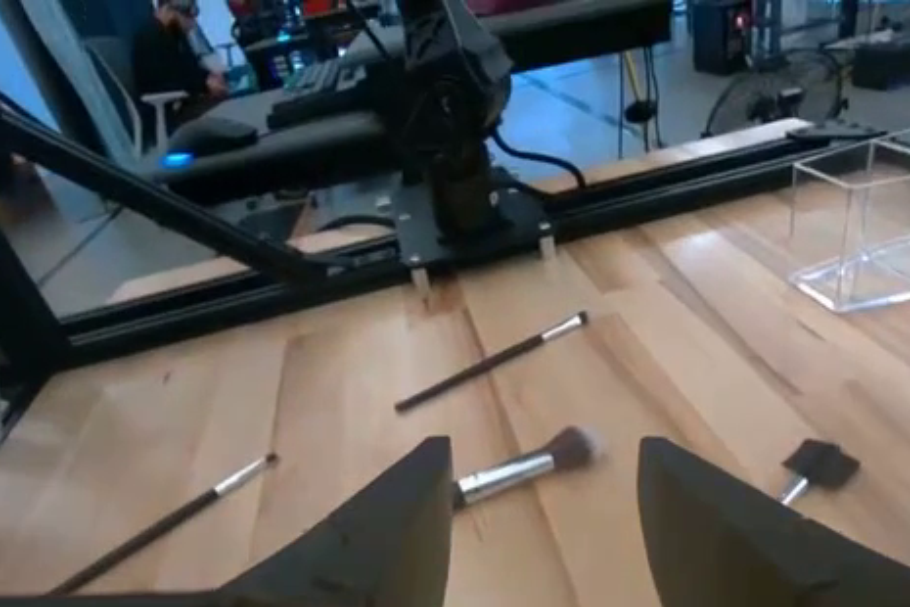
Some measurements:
(1) If someone pokes the right side of the silver-collared brush seen at (570,451) from the camera's perspective, does it slide farther or closer with respect to the dark-handled brush seen at (822,466)?
Solution: Farther.
(2) If I put my fingers on the right side of the dark-handled brush seen at (822,466), from the camera's view, are they between the dark-handled brush seen at (822,466) and the silver-collared brush seen at (570,451)?
Solution: No.
